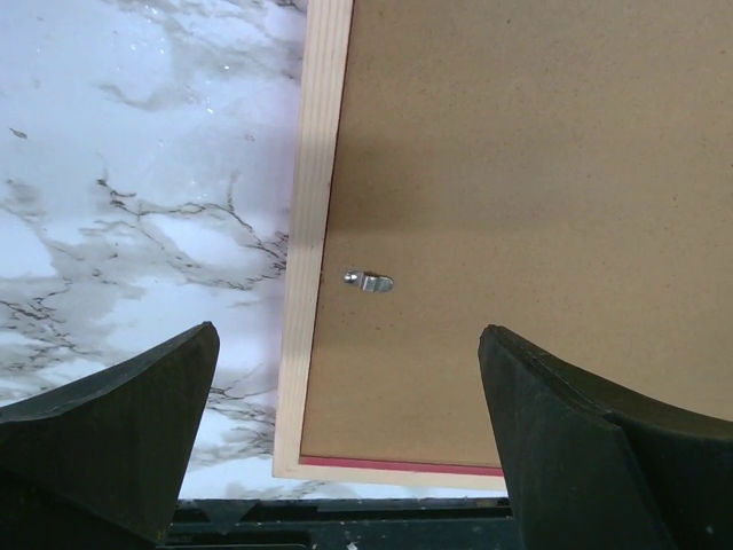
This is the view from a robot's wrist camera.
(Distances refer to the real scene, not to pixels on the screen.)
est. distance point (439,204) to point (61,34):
6.2 inches.
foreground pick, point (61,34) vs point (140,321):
Point (61,34).
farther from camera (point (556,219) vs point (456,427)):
Point (456,427).
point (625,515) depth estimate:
2.6 inches.
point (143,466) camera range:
3.9 inches.
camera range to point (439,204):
7.8 inches.
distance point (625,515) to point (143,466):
3.7 inches.
